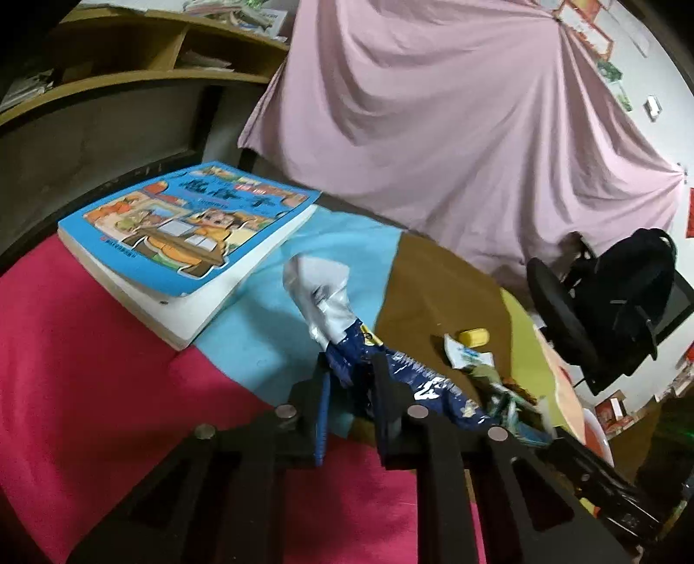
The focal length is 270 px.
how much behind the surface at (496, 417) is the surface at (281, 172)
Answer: around 767 millimeters
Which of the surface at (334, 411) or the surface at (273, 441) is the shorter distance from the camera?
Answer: the surface at (273, 441)
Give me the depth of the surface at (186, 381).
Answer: around 103 millimeters
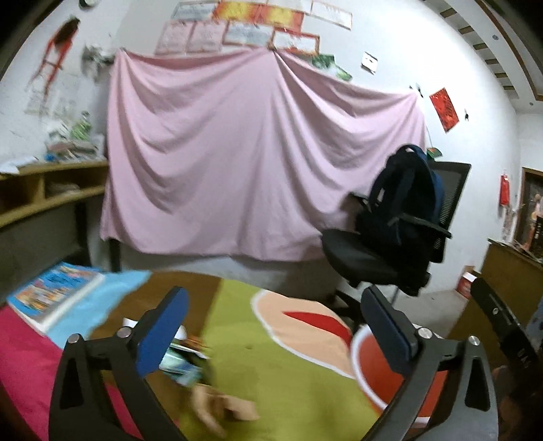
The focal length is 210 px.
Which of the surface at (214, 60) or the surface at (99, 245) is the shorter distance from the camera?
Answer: the surface at (214, 60)
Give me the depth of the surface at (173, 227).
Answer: around 986 millimeters
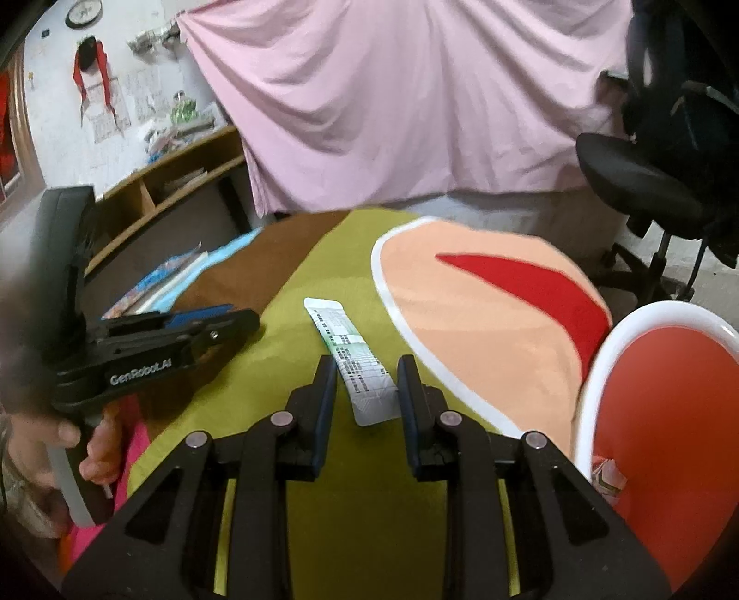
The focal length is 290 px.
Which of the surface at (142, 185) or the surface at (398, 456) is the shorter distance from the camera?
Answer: the surface at (398, 456)
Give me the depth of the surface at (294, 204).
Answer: around 1064 millimeters
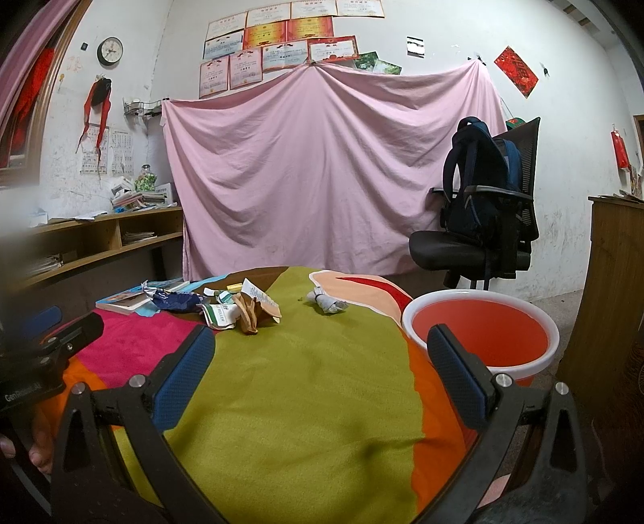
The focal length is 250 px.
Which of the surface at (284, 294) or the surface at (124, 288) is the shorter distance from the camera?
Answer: the surface at (284, 294)
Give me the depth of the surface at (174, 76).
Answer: around 1097 millimeters
